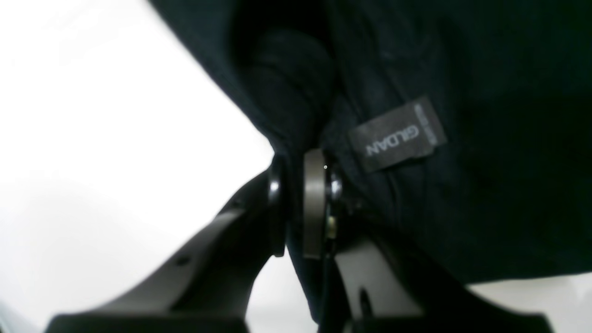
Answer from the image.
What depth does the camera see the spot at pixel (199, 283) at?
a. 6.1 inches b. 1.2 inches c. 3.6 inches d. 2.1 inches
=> d
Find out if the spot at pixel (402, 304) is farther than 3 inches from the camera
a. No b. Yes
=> a
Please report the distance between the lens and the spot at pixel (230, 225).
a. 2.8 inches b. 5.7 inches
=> a
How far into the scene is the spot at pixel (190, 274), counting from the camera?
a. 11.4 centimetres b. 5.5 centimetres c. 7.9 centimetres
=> b
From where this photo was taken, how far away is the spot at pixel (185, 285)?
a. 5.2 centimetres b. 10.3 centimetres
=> a
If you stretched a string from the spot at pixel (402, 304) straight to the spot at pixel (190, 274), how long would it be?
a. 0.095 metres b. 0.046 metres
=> b
